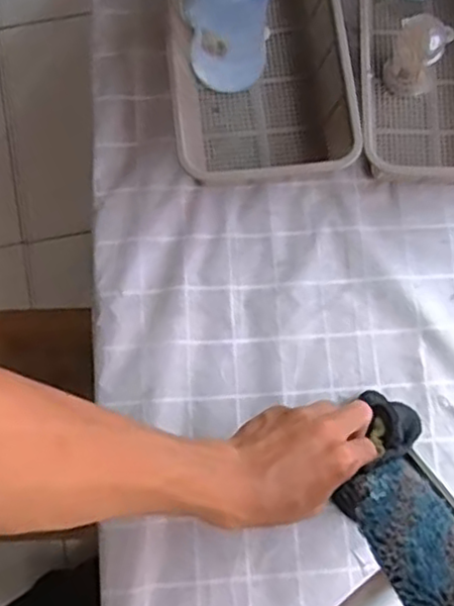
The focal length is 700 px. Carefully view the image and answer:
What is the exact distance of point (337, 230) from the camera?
617 millimetres

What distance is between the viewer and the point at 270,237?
2.028ft

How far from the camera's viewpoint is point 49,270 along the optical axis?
1439 millimetres

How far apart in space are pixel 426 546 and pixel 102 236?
363mm

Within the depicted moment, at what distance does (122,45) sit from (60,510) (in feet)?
1.49

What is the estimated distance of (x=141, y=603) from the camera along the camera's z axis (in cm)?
53.7

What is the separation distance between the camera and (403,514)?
0.46 metres

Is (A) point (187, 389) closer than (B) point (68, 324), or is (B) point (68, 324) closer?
(A) point (187, 389)

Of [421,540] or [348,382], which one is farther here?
[348,382]

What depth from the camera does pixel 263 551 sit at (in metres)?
0.57

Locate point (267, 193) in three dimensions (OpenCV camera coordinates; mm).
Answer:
(37, -99, 628)

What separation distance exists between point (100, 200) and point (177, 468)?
28.9cm

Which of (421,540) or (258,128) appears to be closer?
(421,540)

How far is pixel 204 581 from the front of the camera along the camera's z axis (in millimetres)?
552

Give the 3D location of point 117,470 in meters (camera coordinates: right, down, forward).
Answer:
(-0.058, 0.088, 0.377)

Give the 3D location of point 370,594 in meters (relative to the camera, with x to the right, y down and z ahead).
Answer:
(0.086, 0.174, 0.425)

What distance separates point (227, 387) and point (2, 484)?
11.16 inches

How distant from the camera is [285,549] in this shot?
56.8 cm

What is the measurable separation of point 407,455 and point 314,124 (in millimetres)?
301

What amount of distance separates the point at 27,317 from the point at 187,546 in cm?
47.4

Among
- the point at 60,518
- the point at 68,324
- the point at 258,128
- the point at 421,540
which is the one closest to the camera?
the point at 60,518

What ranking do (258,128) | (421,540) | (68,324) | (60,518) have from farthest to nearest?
(68,324), (258,128), (421,540), (60,518)

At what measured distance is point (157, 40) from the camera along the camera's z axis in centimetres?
64.3
